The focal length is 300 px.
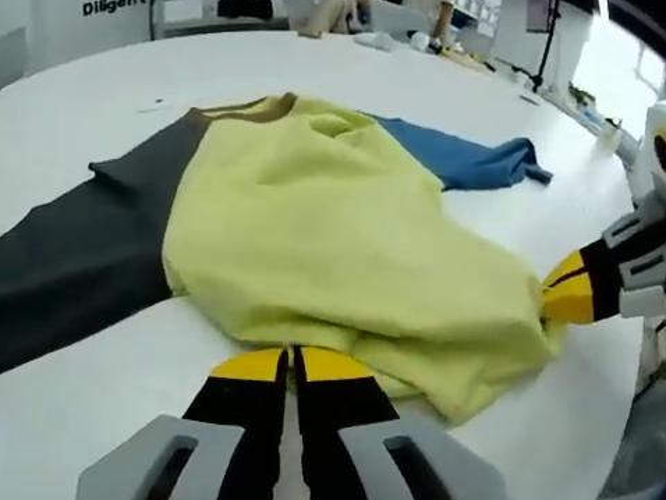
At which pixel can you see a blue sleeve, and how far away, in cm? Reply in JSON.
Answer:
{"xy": [463, 159], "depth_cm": 31.4}

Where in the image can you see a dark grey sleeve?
(38, 275)

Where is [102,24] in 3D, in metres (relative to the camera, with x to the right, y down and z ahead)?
(-1.651, -1.636, 1.169)

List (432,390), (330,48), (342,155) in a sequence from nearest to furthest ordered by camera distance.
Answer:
(432,390)
(342,155)
(330,48)

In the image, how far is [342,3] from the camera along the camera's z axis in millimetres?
1268

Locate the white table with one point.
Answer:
[38, 421]

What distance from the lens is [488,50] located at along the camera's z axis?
3397 millimetres

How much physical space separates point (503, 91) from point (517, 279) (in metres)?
1.080

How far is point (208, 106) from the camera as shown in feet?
0.972

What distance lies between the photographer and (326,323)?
0.126 metres

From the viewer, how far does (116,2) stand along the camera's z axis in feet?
3.659

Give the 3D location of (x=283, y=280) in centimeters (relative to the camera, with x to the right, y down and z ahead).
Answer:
(-2.3, 1.4, 13.6)

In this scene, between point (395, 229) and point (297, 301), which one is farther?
point (395, 229)

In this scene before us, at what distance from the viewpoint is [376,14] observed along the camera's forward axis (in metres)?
1.010

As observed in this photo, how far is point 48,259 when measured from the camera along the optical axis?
0.405 feet

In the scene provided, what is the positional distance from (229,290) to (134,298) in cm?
5.9

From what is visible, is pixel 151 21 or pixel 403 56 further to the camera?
pixel 151 21

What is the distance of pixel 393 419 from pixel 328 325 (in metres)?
0.062

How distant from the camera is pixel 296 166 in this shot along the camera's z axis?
0.213m

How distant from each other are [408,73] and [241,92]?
463 millimetres
